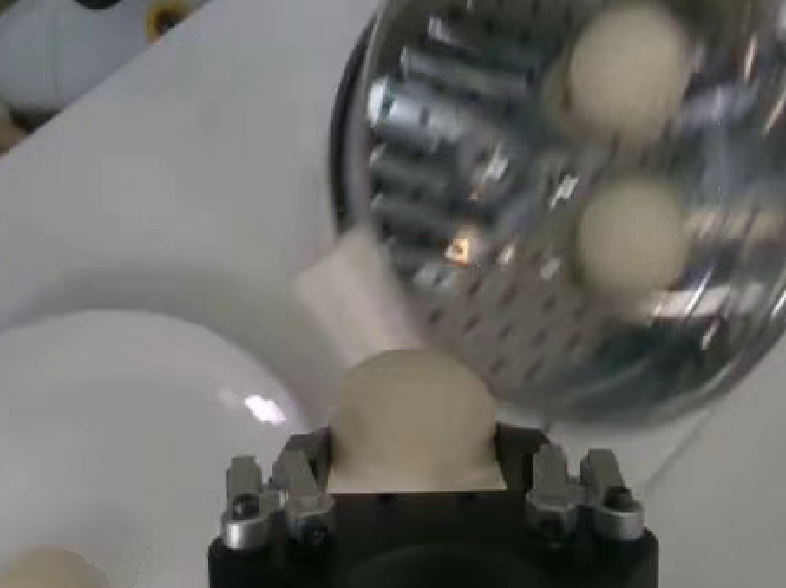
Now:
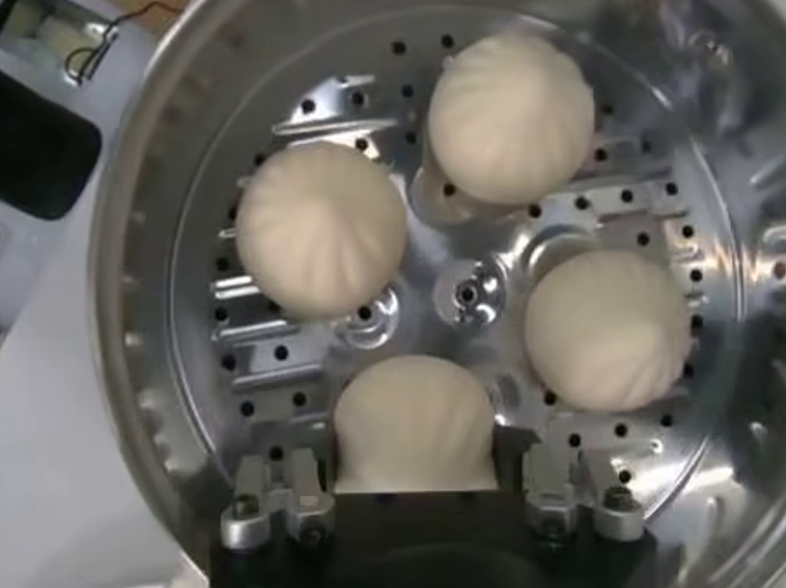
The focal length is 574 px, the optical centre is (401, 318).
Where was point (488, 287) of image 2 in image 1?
[573, 177]
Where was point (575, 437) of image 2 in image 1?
[585, 306]
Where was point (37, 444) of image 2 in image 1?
[115, 170]
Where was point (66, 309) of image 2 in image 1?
[186, 69]
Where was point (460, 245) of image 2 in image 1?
[566, 140]
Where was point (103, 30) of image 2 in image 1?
out of view
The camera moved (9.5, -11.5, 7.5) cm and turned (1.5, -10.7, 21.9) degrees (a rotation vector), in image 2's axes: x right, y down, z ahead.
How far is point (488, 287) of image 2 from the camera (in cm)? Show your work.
Same point in image 1: (573, 177)
Lens distortion: small
Without the rotation = (573, 177) rotated by (-1.5, 10.7, -21.9) degrees = (625, 106)
Shift in y = 106 − 287 = -181 px
Pixels from centre = 106 − 318 = -212 px
Depth = (focal length × move down − pixels from centre × move ahead) / shift = (574 × (-11.5) − (-212) × 7.5) / (-181) = (-6601 − (-1590)) / (-181) = -5011 / (-181) = 27.7 cm
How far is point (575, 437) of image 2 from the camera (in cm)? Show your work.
Same point in image 1: (585, 306)
Lens distortion: small
Without the rotation = (585, 306) rotated by (-1.5, 10.7, -21.9) degrees = (692, 226)
Shift in y = 226 − 437 = -211 px
Pixels from centre = 226 − 318 = -92 px
Depth = (focal length × move down − pixels from centre × move ahead) / shift = (574 × (-11.5) − (-92) × 7.5) / (-211) = (-6601 − (-690)) / (-211) = -5911 / (-211) = 28.0 cm
